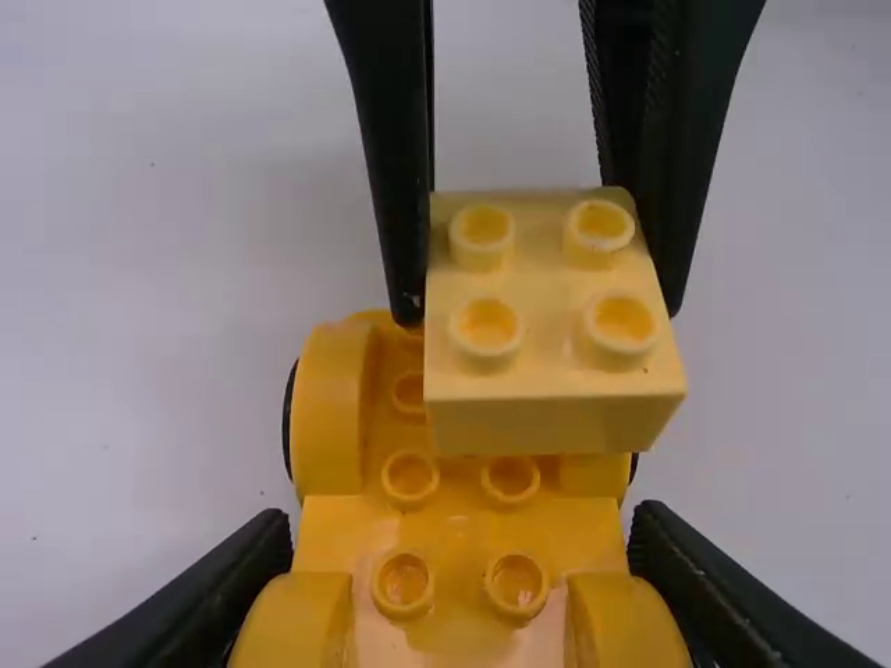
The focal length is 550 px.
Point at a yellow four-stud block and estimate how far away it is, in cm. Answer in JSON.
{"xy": [554, 298], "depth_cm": 7.5}
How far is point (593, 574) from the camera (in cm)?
8.1
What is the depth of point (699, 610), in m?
0.067
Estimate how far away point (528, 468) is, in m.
0.090
